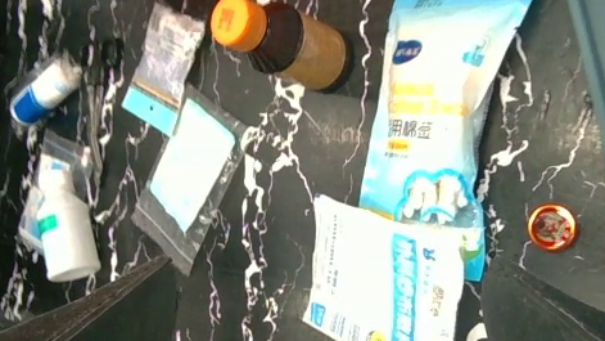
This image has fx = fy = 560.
Q: Looking from the bottom of the picture upward, is the blue-white packet near 452,21 seen later than the white packet near 384,261?
A: yes
Q: Between saying the blue-white packet near 452,21 is on the photo's right and saying it is on the photo's left, which is the mistake, the second or the first?
A: the second
Q: Is the strip of image to the left of the plastic bag near 199,158 narrower than the strip to its right?
A: yes
